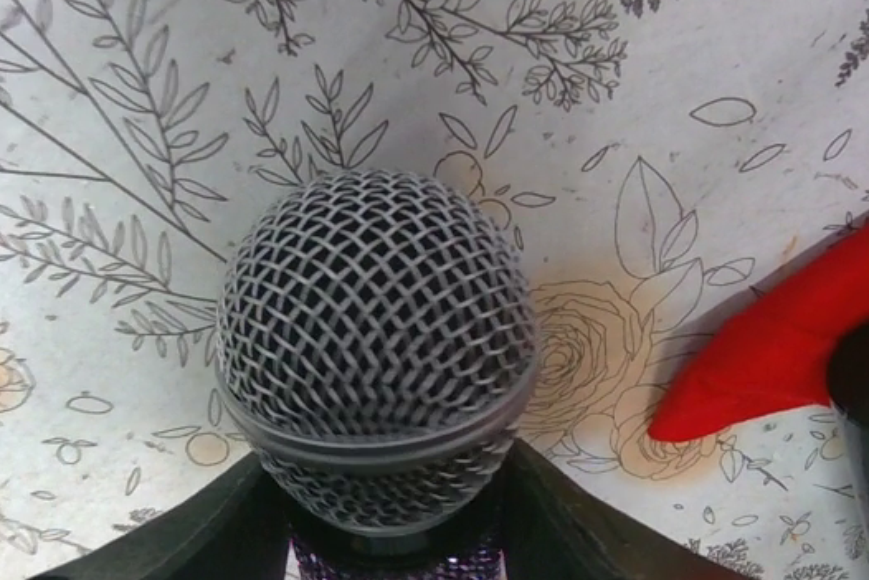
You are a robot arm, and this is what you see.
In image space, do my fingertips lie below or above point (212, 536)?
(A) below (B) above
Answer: (B) above
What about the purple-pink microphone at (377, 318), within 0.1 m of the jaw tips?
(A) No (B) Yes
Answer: (B) Yes
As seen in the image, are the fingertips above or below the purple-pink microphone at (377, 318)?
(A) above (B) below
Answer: (B) below
